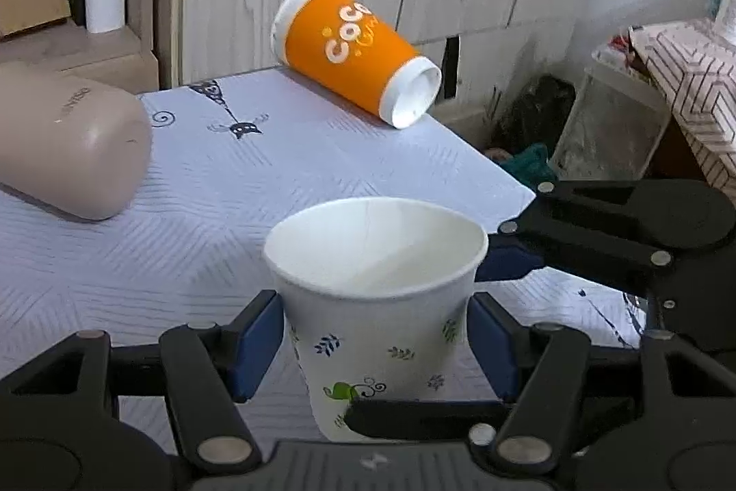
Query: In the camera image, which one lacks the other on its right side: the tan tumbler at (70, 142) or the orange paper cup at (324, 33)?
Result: the orange paper cup
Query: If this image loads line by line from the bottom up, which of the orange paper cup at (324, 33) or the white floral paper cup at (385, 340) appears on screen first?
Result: the white floral paper cup
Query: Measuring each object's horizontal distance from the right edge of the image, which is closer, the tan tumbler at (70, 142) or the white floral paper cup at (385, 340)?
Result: the white floral paper cup
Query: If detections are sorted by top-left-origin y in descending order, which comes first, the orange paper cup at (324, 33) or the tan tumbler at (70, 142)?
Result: the tan tumbler
